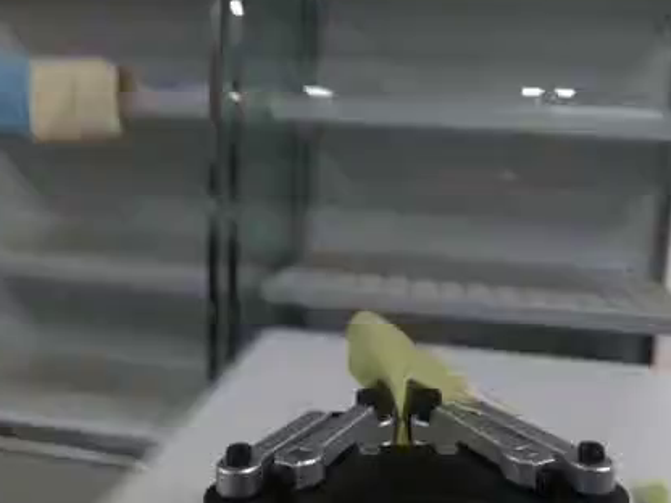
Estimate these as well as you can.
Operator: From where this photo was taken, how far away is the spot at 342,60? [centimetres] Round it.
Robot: 138 centimetres
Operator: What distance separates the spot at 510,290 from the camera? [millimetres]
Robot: 1104 millimetres
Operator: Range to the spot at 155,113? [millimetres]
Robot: 1082 millimetres
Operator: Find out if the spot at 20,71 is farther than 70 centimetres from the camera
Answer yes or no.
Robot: yes
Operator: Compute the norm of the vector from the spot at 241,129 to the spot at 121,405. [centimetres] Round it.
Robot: 74 centimetres
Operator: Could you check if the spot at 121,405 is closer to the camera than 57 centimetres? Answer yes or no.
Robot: no
